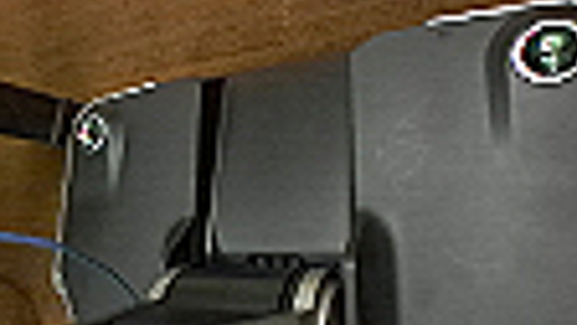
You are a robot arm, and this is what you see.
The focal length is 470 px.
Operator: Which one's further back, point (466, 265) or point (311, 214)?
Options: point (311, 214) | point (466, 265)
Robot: point (311, 214)
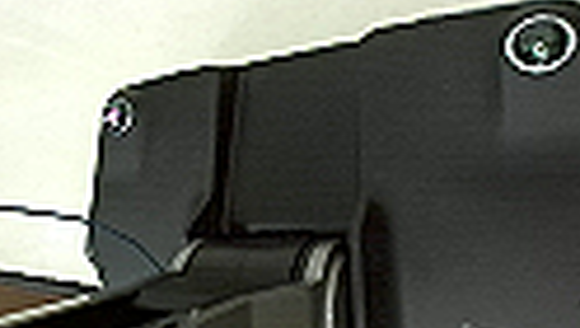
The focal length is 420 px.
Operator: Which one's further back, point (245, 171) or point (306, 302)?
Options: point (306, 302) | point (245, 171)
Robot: point (245, 171)
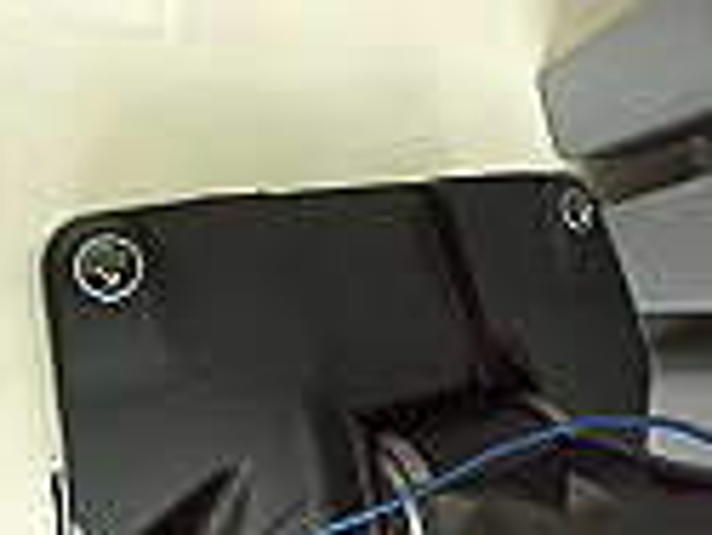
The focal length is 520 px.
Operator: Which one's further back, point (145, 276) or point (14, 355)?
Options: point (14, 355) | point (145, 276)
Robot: point (14, 355)
